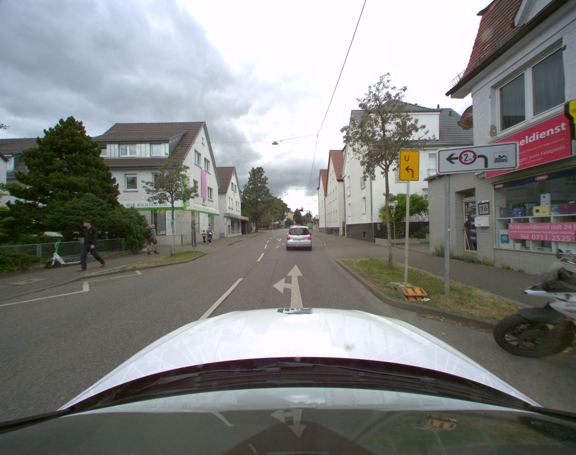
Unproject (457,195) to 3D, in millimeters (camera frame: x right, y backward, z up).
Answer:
(6461, -8416, 1191)

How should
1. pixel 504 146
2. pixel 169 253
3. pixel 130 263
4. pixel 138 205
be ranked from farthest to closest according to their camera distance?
1. pixel 138 205
2. pixel 169 253
3. pixel 130 263
4. pixel 504 146

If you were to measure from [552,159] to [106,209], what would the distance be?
16912 millimetres

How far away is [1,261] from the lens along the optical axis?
23.0 ft

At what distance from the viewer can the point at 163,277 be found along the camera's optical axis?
7069 mm

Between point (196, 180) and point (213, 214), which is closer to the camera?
point (196, 180)

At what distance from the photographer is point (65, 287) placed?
618cm

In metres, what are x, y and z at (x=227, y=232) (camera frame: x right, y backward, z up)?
(-9.52, -31.50, -0.83)

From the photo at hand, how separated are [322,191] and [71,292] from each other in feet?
135

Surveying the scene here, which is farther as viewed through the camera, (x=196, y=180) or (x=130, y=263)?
(x=196, y=180)

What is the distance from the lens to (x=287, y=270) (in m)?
7.58

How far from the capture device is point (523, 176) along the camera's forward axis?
5.91m

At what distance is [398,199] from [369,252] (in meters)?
5.86

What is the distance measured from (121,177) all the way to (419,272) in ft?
74.0

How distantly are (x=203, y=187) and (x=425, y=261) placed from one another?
21395mm

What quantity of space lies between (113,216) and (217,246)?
8.34m

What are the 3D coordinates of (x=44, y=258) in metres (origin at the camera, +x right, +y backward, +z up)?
(-9.50, -8.26, -1.21)

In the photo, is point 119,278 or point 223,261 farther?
point 223,261

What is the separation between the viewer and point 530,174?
18.9 ft

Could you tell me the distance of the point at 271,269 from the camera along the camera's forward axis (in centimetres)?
780

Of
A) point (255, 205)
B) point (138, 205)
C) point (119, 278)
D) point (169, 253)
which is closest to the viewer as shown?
point (119, 278)

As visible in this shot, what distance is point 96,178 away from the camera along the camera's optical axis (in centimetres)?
1284

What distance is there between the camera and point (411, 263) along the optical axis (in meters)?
8.13
